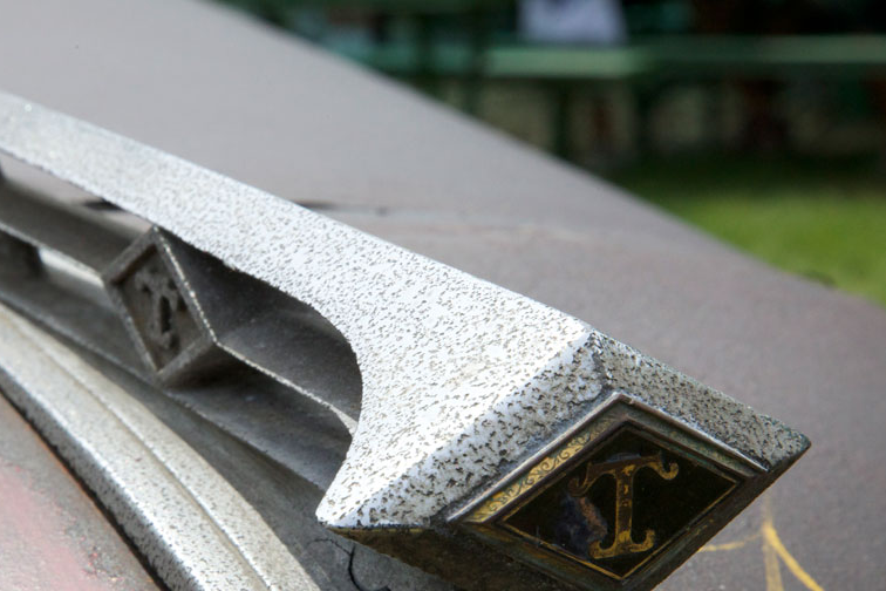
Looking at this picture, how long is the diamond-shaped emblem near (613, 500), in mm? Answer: I'd say 54 mm.
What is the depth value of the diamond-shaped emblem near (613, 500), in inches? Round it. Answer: That's 14 in.
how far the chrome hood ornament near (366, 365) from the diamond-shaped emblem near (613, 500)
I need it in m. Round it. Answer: Just about 0.06 m.
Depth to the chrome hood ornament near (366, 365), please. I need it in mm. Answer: Around 376 mm.
